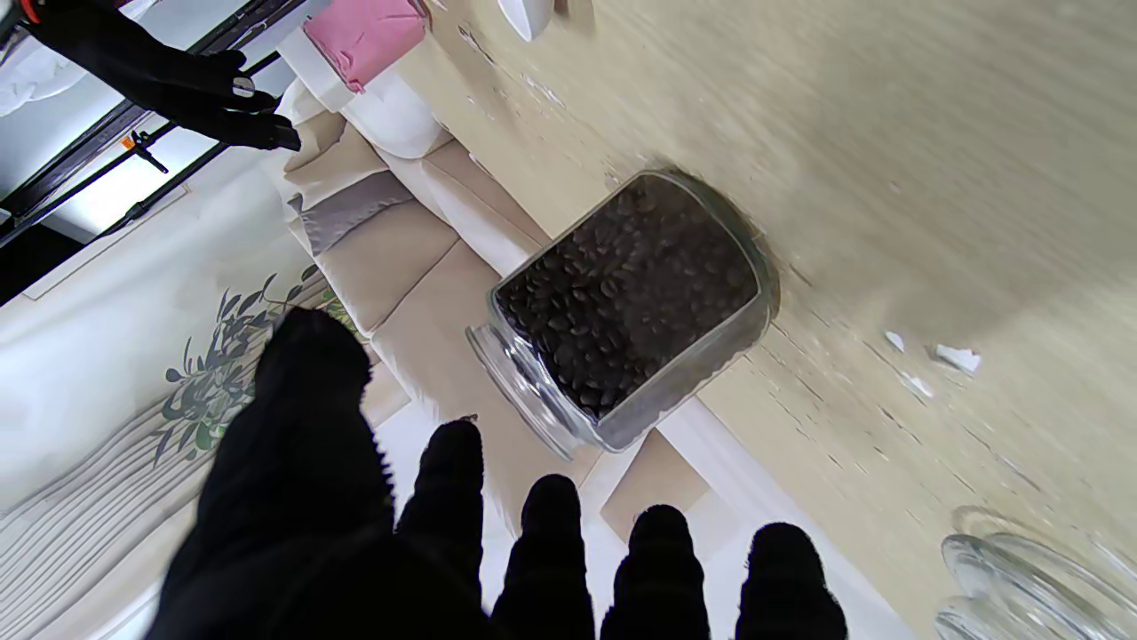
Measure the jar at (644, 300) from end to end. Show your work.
True size ≈ 14.2 cm
Edge pixels: (513, 405), (746, 220)
Size in pixels = √((746 - 513)² + (405 - 220)²) = 298 px
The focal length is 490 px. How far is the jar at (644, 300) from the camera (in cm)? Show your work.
Distance = focal length × true size / size in pixels = 490 × 14.2 / 298 = 23.3 cm
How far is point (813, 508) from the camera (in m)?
0.483
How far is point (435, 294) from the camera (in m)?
0.720
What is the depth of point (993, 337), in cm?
15.5
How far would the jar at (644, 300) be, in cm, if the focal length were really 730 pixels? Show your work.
Distance = focal length × true size / size in pixels = 730 × 14.2 / 298 = 34.8 cm
